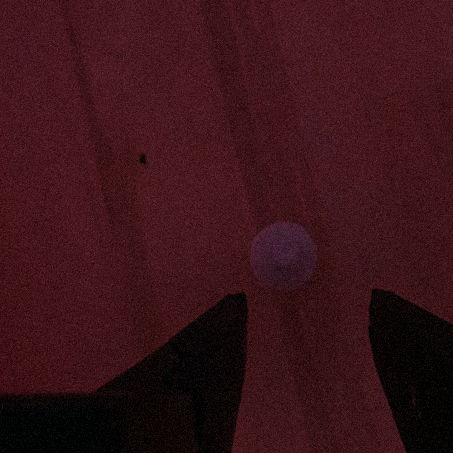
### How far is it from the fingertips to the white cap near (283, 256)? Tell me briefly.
Right now, the white cap near (283, 256) is 0.024 meters from the gripper tips.

